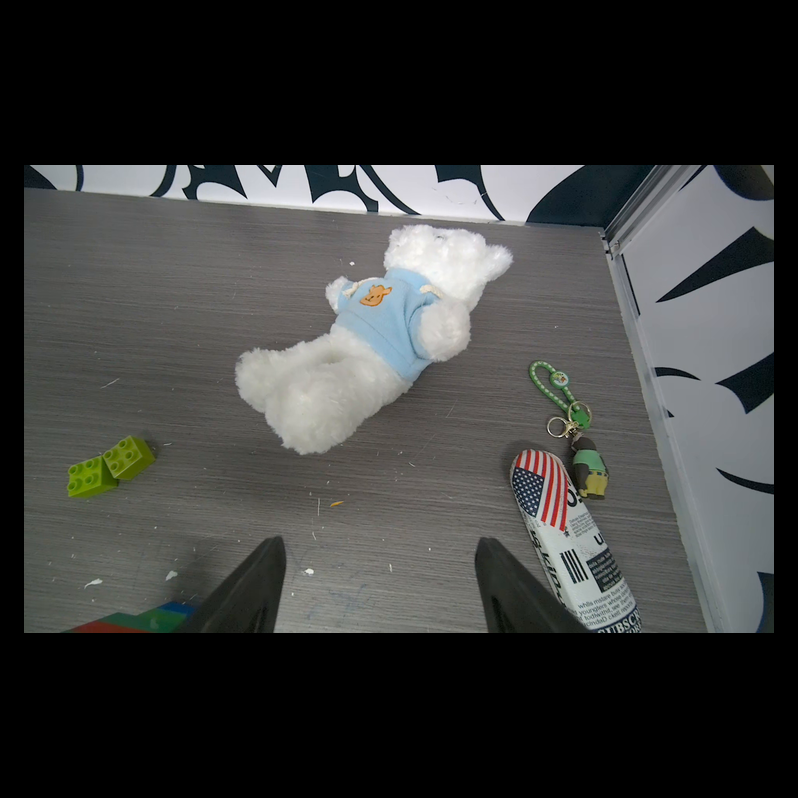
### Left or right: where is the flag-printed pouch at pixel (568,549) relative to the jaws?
right

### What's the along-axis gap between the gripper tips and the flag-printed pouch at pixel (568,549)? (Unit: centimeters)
9.6

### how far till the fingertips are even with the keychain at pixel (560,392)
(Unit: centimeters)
23.9

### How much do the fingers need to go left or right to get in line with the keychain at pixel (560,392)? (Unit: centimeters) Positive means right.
+21.8

